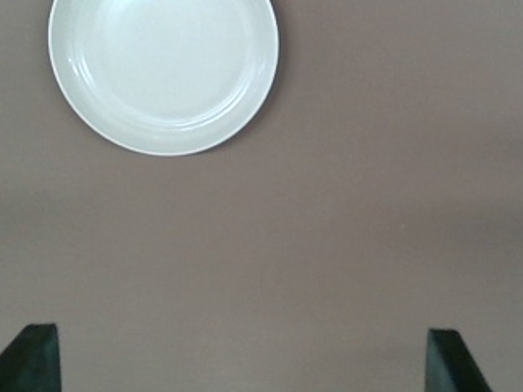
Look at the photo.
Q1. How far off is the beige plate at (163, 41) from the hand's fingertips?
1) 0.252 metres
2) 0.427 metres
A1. 2

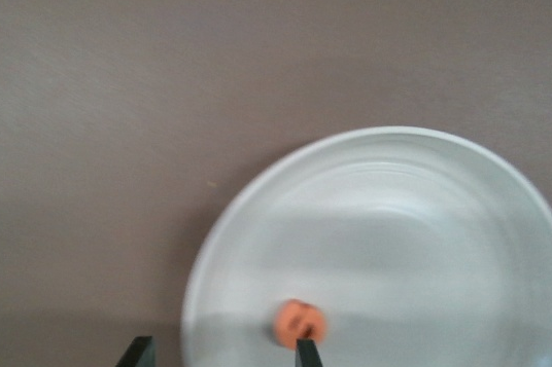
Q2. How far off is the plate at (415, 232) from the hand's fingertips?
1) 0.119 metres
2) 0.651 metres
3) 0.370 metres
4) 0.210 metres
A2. 1

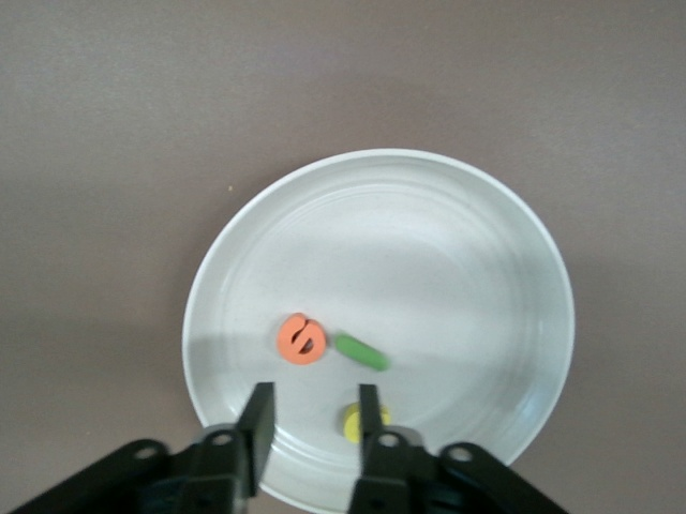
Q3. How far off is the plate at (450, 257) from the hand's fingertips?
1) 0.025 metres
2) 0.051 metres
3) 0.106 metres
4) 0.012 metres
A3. 3

